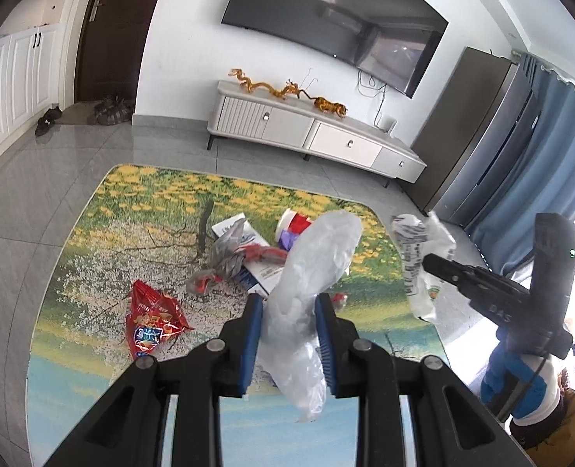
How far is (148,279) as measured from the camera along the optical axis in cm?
25.2

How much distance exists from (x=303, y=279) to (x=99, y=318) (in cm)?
24.0

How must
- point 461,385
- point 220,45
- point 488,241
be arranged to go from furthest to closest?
point 488,241, point 220,45, point 461,385

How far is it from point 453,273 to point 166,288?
0.303m

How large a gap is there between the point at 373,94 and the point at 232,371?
6.754ft

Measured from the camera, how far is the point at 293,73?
54.55 inches

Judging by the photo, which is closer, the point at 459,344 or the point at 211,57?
the point at 459,344

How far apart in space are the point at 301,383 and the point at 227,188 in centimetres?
38.2

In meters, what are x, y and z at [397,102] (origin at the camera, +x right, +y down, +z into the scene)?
(0.941, -1.137, 1.679)

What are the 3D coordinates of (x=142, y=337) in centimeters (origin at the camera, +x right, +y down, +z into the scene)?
(-13.3, 9.4, 17.4)

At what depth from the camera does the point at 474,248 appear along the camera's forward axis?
1.986m

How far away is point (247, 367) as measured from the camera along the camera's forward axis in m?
0.072

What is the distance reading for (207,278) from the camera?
252 millimetres

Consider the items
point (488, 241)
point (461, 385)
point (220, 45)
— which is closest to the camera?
point (461, 385)

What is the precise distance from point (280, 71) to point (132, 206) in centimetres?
149.4

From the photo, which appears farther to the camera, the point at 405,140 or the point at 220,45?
the point at 405,140

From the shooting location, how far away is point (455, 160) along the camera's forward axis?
1.596 meters

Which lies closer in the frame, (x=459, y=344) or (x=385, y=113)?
(x=459, y=344)

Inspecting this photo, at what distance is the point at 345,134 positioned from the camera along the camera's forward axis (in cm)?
154.2

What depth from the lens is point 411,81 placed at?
1479mm

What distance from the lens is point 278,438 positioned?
0.174m

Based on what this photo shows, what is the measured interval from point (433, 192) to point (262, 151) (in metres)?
1.496

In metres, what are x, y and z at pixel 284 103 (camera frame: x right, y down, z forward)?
(-0.021, -0.808, 1.330)
